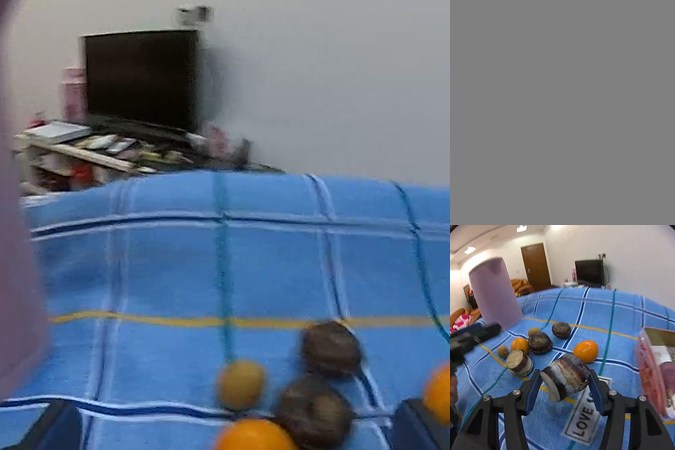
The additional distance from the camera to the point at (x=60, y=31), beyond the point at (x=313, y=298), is 2014 millimetres.
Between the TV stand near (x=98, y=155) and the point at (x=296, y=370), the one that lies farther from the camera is the TV stand near (x=98, y=155).
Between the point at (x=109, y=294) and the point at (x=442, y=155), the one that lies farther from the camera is the point at (x=442, y=155).
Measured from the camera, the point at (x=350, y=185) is 343 millimetres away.
